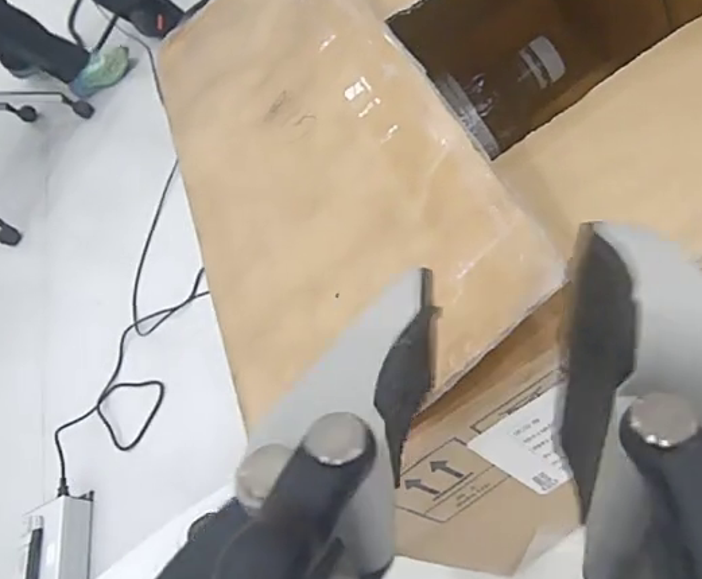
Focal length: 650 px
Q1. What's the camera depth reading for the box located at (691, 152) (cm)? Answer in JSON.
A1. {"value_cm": 18}

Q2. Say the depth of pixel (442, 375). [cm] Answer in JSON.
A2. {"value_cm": 18}

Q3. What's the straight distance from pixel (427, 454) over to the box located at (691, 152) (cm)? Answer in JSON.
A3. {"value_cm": 12}

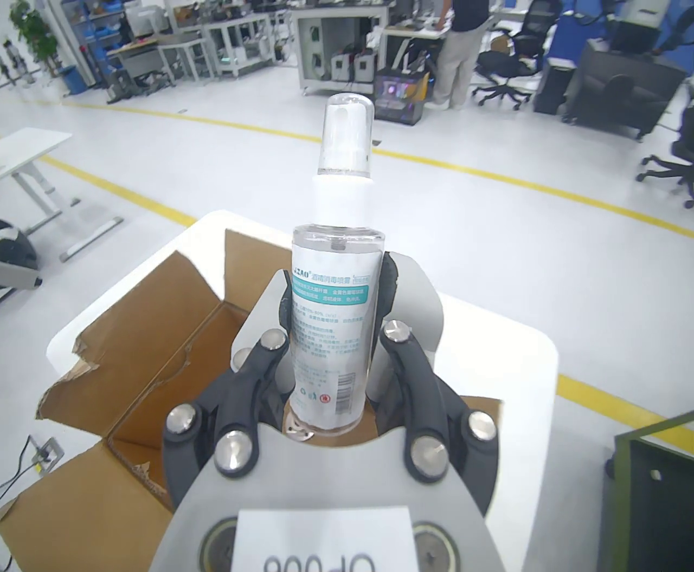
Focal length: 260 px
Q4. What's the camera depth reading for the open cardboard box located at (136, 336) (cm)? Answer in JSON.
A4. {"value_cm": 31}

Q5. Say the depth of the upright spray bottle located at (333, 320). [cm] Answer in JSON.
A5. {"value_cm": 11}

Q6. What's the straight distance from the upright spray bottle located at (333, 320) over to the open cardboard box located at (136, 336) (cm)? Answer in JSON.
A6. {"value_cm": 32}

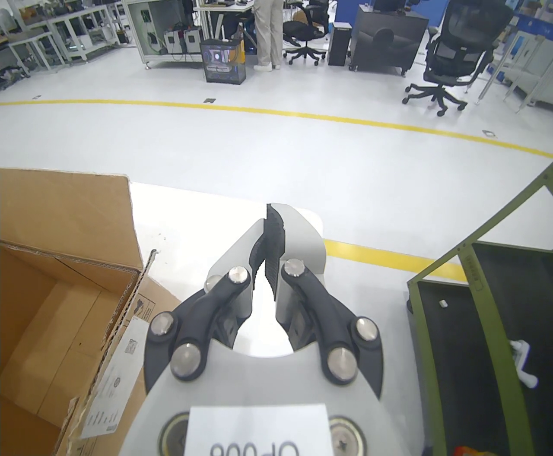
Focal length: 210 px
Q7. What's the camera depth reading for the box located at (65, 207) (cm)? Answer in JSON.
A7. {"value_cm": 25}

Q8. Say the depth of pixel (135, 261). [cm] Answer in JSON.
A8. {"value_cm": 26}

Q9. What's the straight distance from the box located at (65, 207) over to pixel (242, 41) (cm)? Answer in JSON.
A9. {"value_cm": 291}

